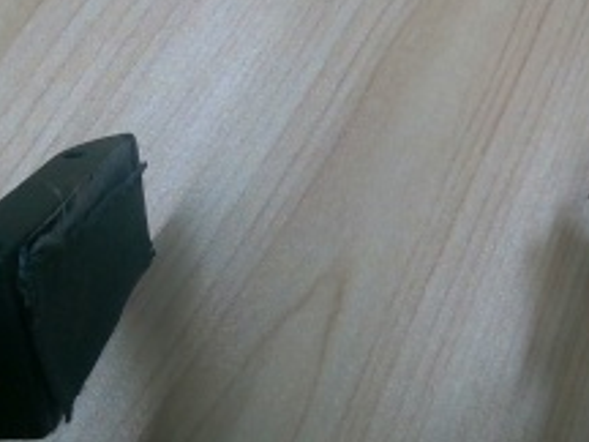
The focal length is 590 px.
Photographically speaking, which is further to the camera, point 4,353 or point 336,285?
point 336,285

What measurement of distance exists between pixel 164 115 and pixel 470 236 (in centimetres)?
6.1

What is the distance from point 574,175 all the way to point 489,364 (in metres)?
0.038

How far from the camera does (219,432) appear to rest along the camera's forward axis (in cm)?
9.3

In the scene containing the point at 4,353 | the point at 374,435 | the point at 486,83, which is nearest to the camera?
the point at 4,353

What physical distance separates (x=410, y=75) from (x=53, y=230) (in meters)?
0.073

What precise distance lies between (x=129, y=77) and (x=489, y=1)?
0.076 m

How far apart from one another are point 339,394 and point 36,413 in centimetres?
4.4

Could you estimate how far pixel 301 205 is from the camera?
0.346 ft

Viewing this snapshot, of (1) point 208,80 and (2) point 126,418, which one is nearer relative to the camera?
(2) point 126,418

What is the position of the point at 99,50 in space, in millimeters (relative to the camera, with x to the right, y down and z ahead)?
(-39, -34, 120)

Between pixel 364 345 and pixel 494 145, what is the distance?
4.4 centimetres

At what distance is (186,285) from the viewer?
10.2 centimetres

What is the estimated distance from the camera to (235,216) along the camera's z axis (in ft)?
0.346

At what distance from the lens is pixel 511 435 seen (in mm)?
90

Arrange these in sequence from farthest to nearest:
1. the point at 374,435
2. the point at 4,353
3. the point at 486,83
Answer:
the point at 486,83
the point at 374,435
the point at 4,353

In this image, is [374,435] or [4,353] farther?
[374,435]

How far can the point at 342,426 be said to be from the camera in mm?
93

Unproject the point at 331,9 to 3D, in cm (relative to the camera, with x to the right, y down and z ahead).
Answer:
(0.8, -4.4, 12.1)

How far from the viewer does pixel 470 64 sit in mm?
114

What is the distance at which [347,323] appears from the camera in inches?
3.86

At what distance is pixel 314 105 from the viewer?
4.44 inches

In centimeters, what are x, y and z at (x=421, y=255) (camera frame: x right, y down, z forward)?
(2.2, 0.6, 10.1)
